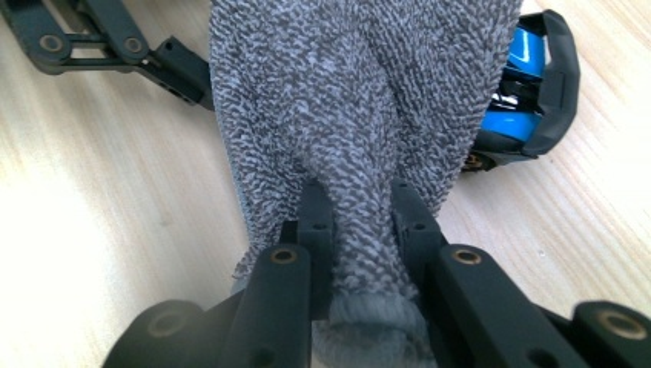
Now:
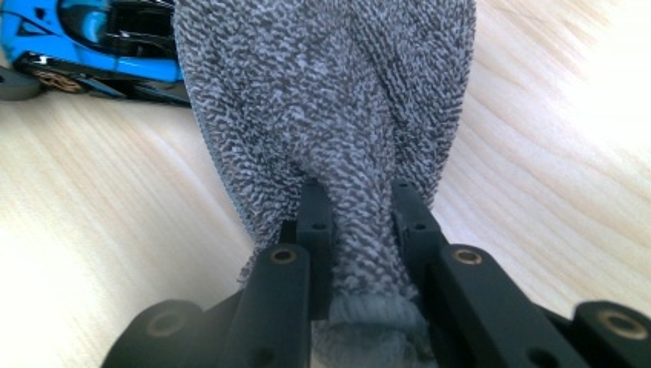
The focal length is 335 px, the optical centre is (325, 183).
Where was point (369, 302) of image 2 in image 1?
moved
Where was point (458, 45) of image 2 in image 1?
moved
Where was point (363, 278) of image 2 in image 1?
moved
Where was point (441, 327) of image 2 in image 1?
on the gripper
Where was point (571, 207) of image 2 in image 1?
out of view
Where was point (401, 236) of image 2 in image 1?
on the gripper
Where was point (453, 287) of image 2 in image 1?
on the gripper
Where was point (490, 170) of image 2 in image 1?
out of view
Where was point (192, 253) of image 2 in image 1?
hidden
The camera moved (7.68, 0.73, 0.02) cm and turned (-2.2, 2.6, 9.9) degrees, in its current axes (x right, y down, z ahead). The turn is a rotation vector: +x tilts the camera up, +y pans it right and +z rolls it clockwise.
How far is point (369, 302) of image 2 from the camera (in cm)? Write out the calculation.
Same point in image 1: it moved, so can't triangulate
Depth ≈ 7.2 cm
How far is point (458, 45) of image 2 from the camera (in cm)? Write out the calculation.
Same point in image 1: it moved, so can't triangulate
Depth ≈ 10.4 cm
